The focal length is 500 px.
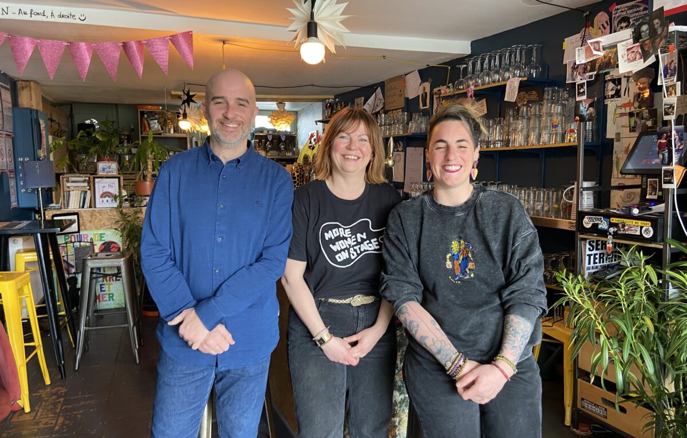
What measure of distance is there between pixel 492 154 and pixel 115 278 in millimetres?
3818

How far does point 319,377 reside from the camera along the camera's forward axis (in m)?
1.73

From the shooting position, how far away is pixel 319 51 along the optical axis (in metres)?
2.69

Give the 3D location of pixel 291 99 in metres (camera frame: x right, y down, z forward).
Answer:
(-0.80, -1.82, 7.55)

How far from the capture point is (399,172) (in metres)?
5.82

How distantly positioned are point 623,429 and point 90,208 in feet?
16.0

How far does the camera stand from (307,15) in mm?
2682

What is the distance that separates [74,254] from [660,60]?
516 centimetres

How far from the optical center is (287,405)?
252 cm

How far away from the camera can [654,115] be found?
284 cm

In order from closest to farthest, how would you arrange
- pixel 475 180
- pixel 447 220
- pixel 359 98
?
pixel 447 220, pixel 475 180, pixel 359 98

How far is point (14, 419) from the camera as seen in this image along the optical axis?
2.96 m

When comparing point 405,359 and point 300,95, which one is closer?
point 405,359

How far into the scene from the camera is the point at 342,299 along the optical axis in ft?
5.84

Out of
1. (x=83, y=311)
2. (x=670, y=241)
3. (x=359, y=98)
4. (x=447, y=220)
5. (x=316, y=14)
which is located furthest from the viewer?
(x=359, y=98)

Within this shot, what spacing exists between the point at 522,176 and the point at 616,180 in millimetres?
890

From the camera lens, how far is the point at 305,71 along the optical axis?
18.7 ft

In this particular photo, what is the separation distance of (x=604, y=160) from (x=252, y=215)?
8.59 feet

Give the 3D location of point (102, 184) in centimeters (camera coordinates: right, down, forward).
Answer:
(-254, -37, 523)

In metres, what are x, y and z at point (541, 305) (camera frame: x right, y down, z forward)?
(0.61, 0.27, 1.53)

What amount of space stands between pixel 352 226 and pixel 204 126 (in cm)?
540

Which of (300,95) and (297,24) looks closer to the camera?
(297,24)

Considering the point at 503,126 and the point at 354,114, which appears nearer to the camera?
the point at 354,114
